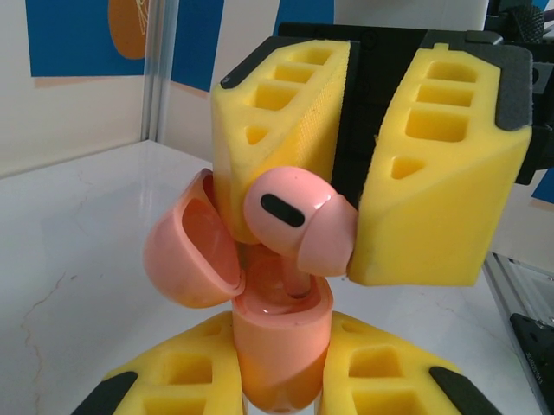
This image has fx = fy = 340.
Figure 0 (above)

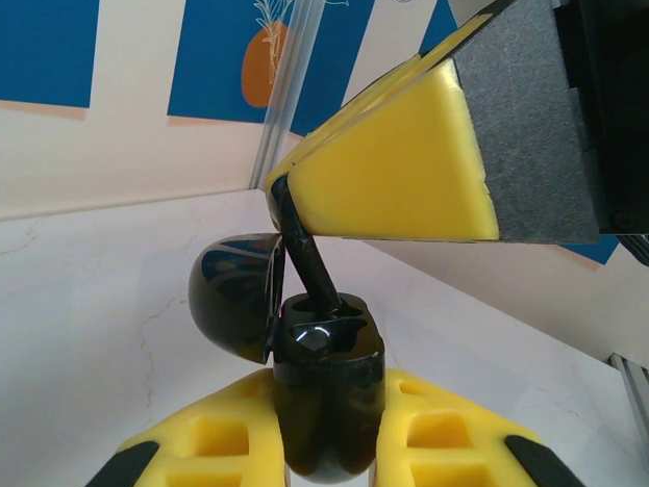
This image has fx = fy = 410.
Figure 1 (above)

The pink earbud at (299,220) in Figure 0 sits 2 inches from the camera.
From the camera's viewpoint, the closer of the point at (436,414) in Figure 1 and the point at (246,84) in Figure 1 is the point at (436,414) in Figure 1.
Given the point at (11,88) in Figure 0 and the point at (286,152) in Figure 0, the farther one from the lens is the point at (11,88) in Figure 0.
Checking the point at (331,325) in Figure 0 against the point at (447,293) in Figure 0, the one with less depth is the point at (331,325) in Figure 0.
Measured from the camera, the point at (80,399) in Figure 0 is 10 inches away.
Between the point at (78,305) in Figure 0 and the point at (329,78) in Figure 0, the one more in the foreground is the point at (329,78) in Figure 0.
